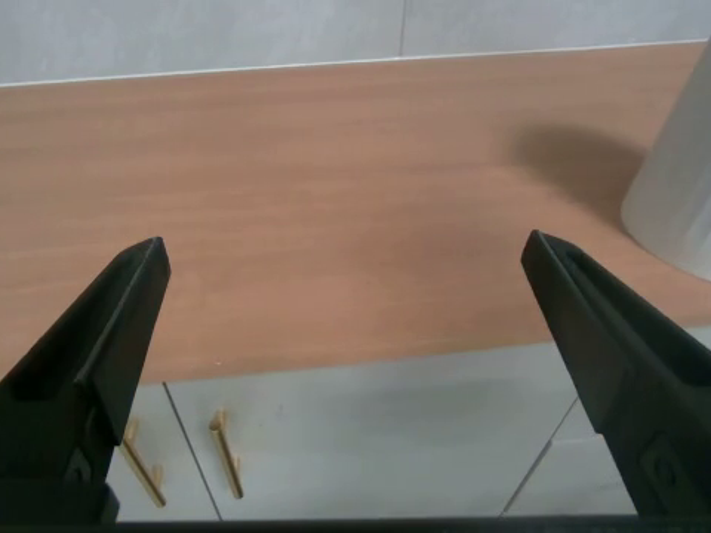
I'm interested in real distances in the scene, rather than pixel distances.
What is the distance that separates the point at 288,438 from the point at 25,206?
0.374 meters

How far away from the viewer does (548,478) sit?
724 millimetres

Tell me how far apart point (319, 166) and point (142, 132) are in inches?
9.86

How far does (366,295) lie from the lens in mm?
413

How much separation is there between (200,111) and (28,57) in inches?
12.46

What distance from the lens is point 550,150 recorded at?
24.34 inches

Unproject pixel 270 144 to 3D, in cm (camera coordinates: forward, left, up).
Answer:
(60.1, 10.8, 15.5)

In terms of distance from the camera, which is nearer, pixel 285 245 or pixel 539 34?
pixel 285 245

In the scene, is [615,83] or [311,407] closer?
[311,407]

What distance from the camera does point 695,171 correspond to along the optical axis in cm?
41.3

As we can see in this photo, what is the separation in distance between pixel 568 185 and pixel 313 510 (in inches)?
20.40

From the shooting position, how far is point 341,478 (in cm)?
57.8

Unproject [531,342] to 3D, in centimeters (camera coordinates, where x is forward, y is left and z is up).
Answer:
(39.2, -13.8, -6.0)

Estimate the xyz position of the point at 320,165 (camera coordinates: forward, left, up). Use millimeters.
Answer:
(569, 42, 120)

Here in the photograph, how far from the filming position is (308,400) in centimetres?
42.5

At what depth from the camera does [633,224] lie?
47.3 cm

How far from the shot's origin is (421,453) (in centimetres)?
56.3

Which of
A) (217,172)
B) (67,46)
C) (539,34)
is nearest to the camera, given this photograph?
(217,172)

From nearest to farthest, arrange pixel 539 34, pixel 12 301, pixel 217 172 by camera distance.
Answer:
pixel 12 301
pixel 217 172
pixel 539 34

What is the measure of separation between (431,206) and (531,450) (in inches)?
13.61

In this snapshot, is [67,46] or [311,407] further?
[67,46]

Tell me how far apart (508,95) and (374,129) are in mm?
241

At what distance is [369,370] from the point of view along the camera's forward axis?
40.9 centimetres
